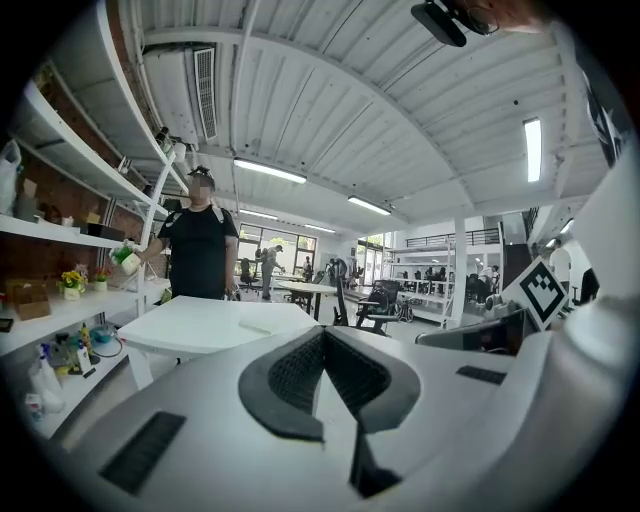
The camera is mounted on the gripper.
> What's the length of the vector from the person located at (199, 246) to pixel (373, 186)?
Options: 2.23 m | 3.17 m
3.17 m
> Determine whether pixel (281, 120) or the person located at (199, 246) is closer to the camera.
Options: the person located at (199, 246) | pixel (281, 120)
the person located at (199, 246)
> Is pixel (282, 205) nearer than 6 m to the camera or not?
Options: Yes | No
Yes
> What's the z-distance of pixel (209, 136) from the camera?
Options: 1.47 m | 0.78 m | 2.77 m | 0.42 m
1.47 m
